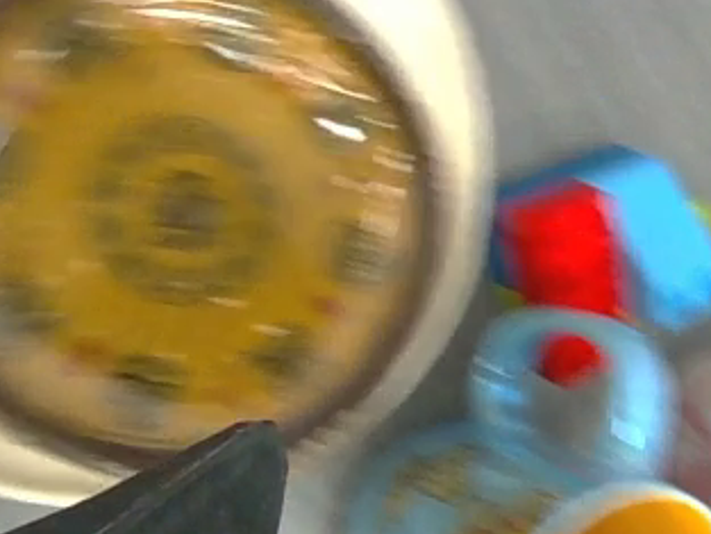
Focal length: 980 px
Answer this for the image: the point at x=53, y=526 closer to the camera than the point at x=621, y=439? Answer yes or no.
yes
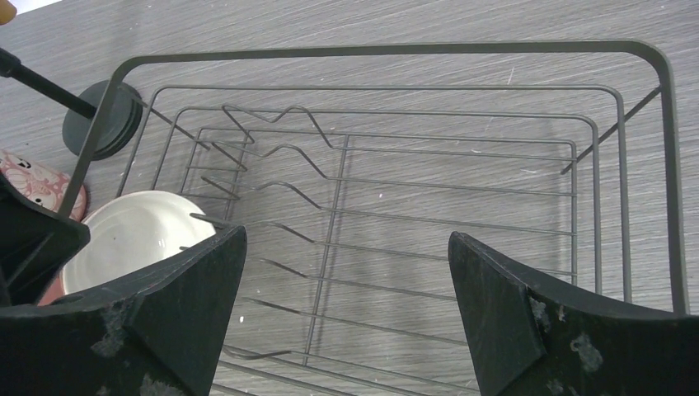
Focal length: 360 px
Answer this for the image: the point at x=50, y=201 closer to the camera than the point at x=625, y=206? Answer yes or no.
no
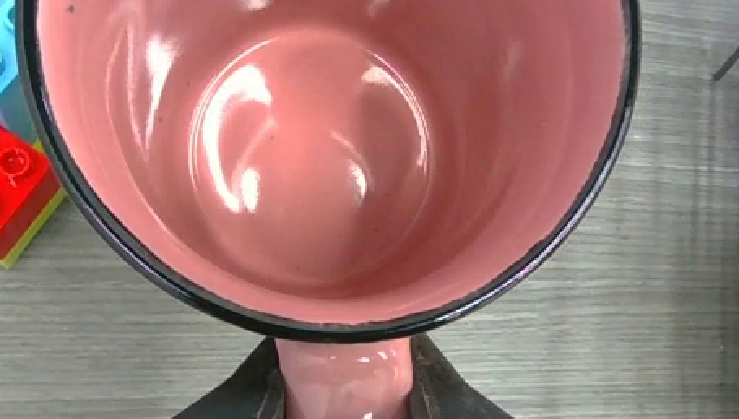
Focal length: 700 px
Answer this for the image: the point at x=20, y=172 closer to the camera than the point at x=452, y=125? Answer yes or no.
no
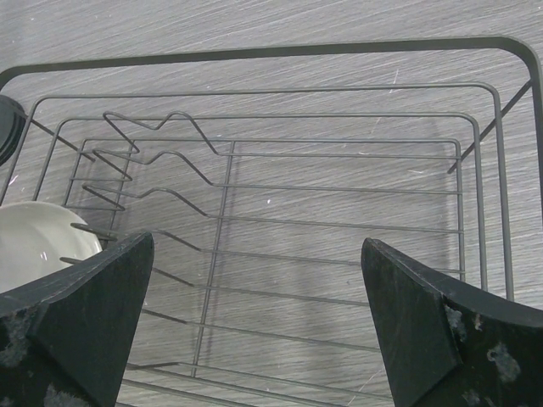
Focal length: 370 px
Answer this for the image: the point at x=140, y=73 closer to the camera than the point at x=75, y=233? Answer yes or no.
no
